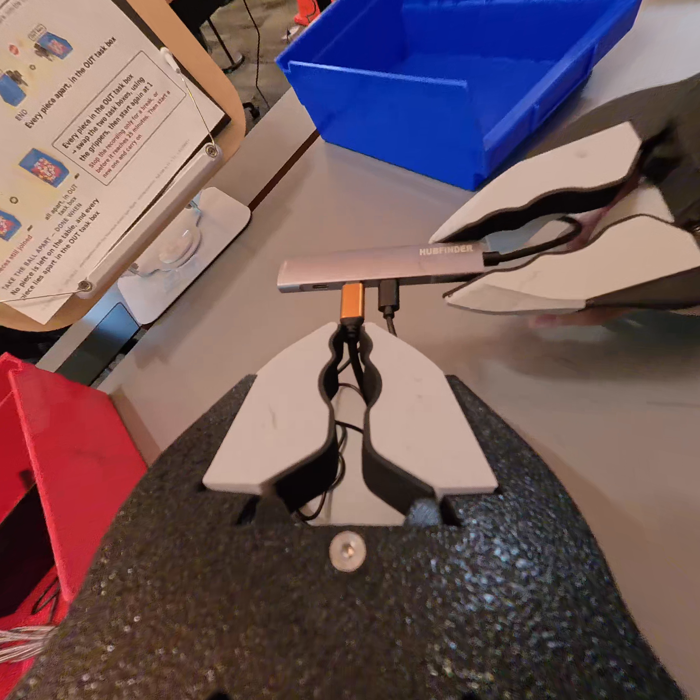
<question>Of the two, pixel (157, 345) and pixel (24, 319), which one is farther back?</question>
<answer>Pixel (157, 345)</answer>
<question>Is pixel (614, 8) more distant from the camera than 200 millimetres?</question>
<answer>Yep</answer>
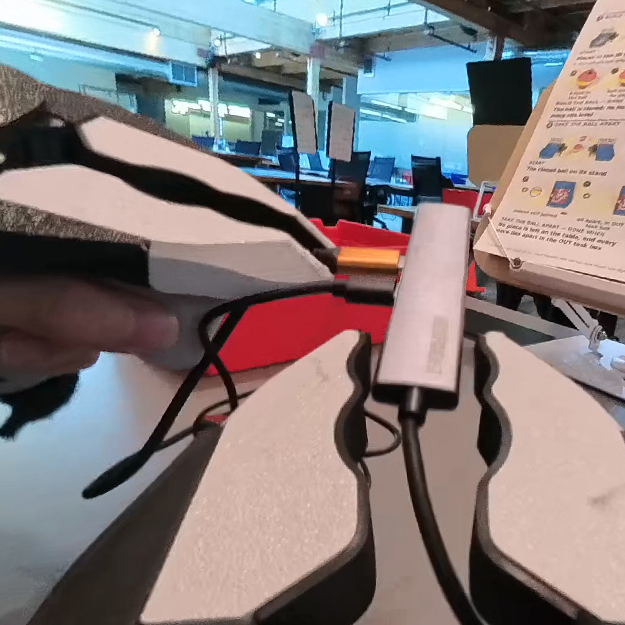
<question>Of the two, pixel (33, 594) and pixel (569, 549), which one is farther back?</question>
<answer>Pixel (33, 594)</answer>
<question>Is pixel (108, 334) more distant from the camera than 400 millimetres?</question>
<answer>Nope</answer>
